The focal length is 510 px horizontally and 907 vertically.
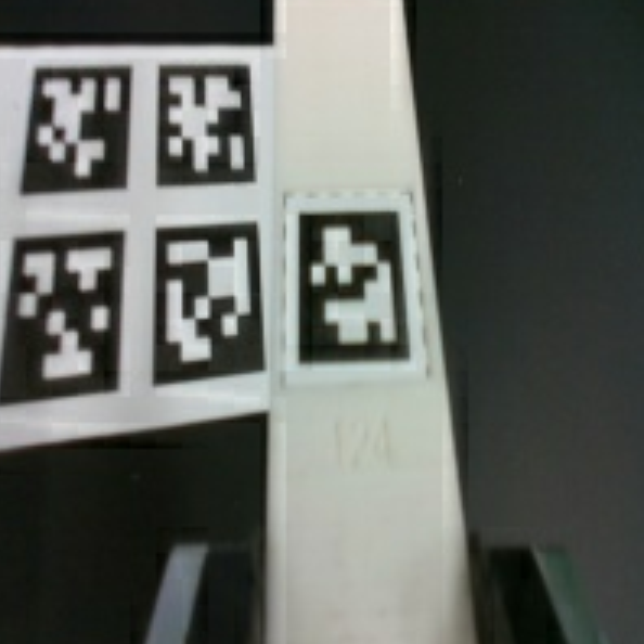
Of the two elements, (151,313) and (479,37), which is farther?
(479,37)

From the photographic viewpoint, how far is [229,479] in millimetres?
212

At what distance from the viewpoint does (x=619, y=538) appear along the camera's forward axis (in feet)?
0.721

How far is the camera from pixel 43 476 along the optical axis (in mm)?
207

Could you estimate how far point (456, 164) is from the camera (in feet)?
0.908

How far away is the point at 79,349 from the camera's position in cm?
22.4

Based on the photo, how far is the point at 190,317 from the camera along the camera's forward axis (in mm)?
234

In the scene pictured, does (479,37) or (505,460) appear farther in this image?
(479,37)

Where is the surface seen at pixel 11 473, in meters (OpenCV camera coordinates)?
(-0.121, 0.033, 0.206)

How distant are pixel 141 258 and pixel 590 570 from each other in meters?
0.212

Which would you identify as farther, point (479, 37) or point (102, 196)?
point (479, 37)

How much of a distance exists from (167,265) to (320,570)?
6.94 inches

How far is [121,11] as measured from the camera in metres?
0.289

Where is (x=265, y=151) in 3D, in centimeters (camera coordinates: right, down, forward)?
(-2.9, -5.0, 26.7)

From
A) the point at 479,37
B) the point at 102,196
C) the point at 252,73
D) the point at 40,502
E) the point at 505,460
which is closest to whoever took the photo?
the point at 40,502

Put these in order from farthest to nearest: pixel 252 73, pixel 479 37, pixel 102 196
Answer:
1. pixel 479 37
2. pixel 252 73
3. pixel 102 196

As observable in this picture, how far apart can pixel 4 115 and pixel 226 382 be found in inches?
5.47

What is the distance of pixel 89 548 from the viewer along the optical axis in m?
0.200

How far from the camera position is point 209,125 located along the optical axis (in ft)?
0.883

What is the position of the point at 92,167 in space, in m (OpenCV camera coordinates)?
(-0.111, -0.042, 0.254)

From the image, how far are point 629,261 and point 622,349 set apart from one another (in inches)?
1.34

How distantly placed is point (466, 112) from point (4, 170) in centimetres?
23.7

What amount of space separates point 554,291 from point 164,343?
190 millimetres
